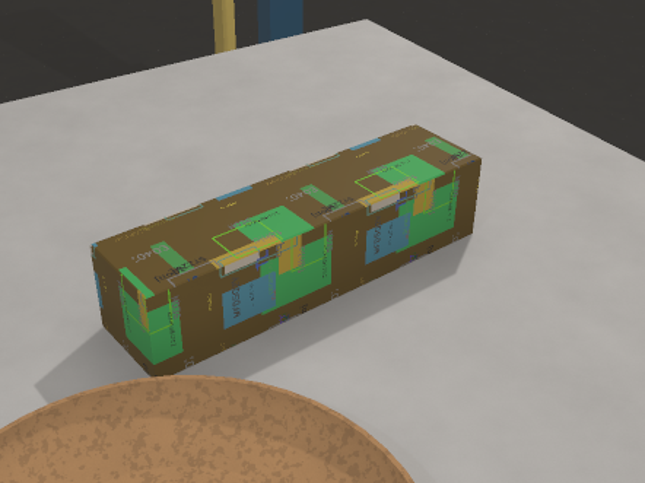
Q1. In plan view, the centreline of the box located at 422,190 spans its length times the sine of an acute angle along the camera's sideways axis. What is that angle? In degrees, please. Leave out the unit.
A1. 51

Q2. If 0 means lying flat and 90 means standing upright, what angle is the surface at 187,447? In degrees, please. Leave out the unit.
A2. 18

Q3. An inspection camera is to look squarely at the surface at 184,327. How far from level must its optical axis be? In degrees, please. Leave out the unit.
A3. 0

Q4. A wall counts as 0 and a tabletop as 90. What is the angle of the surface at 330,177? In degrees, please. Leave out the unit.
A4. 90

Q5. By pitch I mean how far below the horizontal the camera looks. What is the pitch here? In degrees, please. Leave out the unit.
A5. 34

